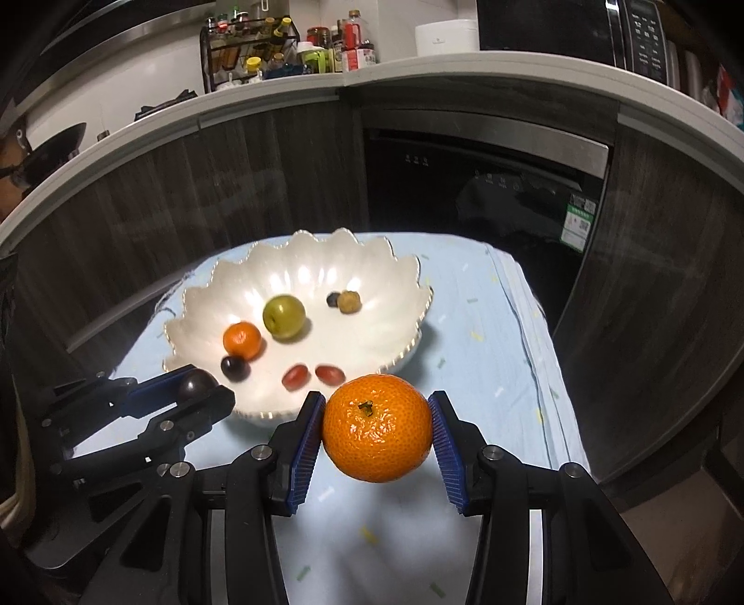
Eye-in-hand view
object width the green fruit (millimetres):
46
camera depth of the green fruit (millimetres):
288
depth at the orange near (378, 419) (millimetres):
94
